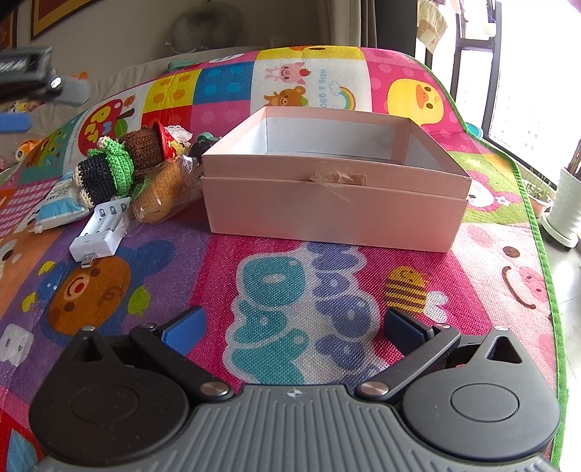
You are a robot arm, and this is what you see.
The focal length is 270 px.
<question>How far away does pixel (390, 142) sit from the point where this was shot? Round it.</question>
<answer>13 inches</answer>
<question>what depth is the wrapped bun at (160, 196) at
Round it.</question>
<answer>8 inches</answer>
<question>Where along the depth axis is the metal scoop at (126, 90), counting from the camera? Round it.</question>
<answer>I can't answer that: there isn't a metal scoop in the photo.</answer>
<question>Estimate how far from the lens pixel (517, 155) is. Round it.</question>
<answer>61 inches</answer>
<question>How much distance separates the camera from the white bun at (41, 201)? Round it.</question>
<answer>I can't answer that: there isn't a white bun in the photo.</answer>
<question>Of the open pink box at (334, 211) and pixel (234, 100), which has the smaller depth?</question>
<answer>The open pink box at (334, 211)</answer>
